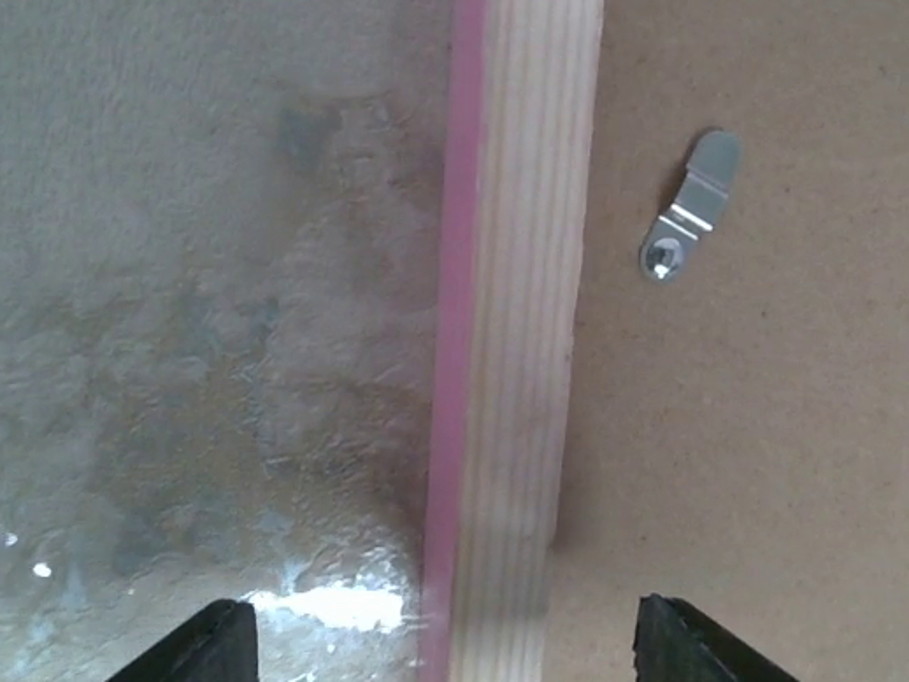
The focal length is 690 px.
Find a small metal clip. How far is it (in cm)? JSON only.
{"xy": [695, 209], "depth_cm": 10.7}
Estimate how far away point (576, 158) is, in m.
0.091
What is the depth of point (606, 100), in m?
0.100
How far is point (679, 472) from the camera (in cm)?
11.5
